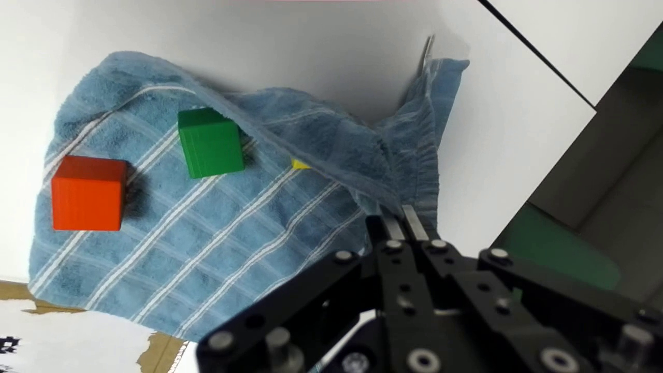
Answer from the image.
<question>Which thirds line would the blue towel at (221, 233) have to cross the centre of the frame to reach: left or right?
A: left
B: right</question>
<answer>B</answer>
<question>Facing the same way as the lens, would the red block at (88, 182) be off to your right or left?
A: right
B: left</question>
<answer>B</answer>
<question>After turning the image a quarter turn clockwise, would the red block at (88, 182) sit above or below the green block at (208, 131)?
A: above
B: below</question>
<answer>A</answer>
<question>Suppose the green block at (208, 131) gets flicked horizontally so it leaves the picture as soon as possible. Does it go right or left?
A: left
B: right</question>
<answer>A</answer>
